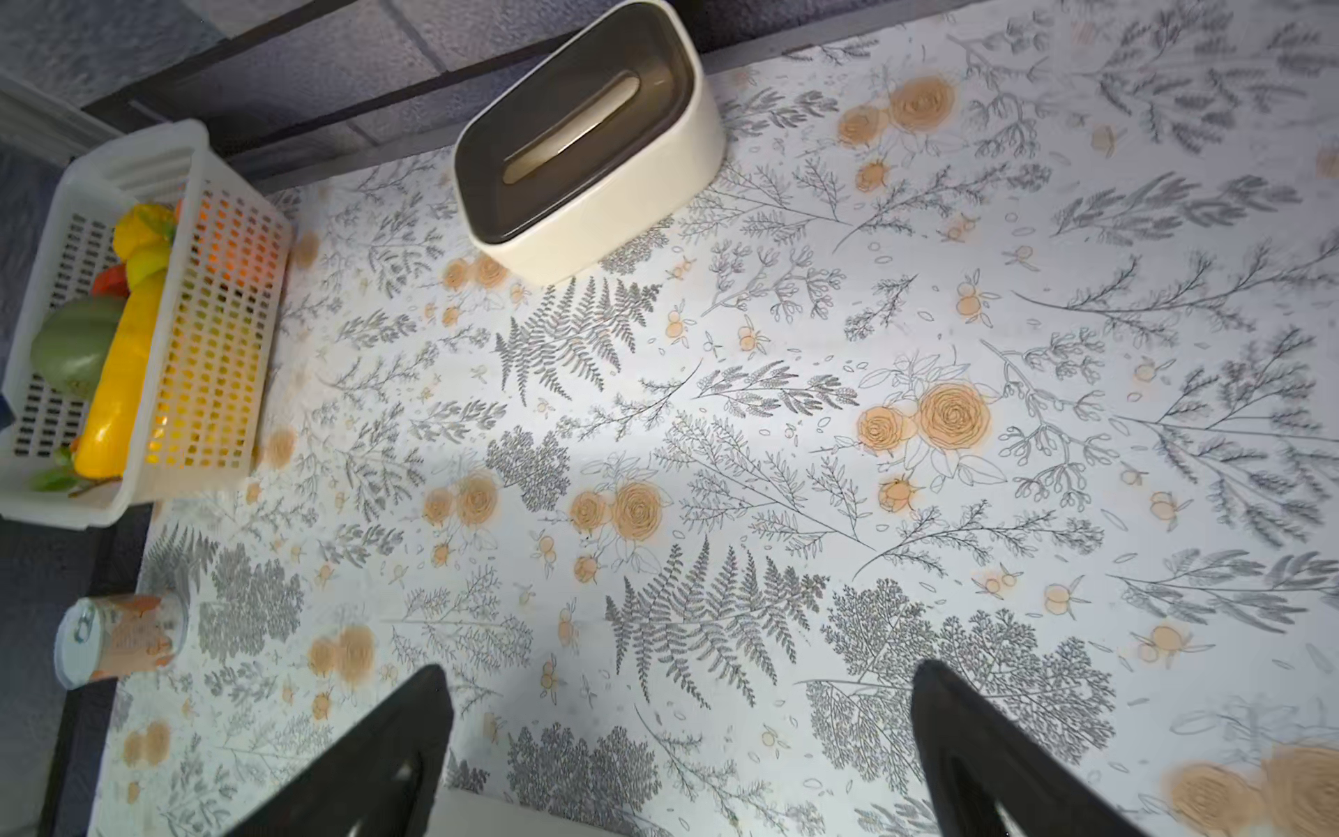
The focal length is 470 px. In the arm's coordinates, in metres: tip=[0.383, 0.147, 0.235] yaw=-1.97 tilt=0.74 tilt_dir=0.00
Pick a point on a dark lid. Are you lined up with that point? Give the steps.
Dark lid: at (621, 74)
Where the gripper would land, going straight down: (795, 581)
Offset right in the image ≈ -0.098 m
Offset up in the image ≈ 0.322 m
Image right, in the arm's axes = (cos(yaw), sin(yaw)) = (cos(-1.97), sin(-1.97)) = (-0.389, -0.921)
Image up, in the arm's axes = (-sin(yaw), cos(yaw)) = (0.921, -0.389)
Move = offset right · image right + offset up · image up = -0.098 · (-0.389, -0.921) + 0.322 · (0.921, -0.389) = (0.335, -0.035) m
New position = tip + move = (0.383, 0.147) + (0.335, -0.035) = (0.718, 0.112) m
Distance to move = √(0.335² + (-0.035)²) = 0.337 m
Lined up (within 0.02 m)? 0.337 ≥ 0.02, so no
